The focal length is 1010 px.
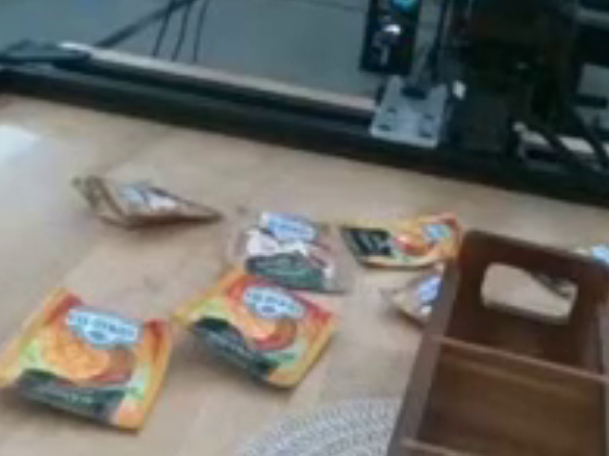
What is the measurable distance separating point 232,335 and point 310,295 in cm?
7.7

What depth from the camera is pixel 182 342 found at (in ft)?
1.550

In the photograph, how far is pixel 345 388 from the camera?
45.6cm

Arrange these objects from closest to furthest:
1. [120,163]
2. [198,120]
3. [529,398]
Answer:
[529,398] → [120,163] → [198,120]

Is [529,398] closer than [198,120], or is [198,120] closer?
[529,398]

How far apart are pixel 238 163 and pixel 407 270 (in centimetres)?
17.0

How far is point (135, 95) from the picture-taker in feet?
2.492

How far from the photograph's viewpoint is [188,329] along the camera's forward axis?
470 millimetres

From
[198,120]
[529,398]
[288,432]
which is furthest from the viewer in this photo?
[198,120]

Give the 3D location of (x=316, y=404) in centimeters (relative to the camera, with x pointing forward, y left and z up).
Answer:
(43.9, -0.6, -7.8)

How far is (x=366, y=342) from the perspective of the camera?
49.7 centimetres

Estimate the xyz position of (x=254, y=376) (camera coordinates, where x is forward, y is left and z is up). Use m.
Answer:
(0.455, 0.022, -0.068)

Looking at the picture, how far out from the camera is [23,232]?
0.556 m

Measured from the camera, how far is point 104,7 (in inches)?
146.04

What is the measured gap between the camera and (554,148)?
738 mm

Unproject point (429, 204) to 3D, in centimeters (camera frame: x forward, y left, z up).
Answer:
(68.3, -8.4, 1.5)

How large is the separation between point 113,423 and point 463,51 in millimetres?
435

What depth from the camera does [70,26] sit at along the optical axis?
344.9 cm

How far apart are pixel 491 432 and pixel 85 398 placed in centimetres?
16.3

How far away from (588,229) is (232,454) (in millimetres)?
374

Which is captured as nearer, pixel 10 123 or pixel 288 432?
pixel 288 432

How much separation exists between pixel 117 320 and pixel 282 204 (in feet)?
0.673
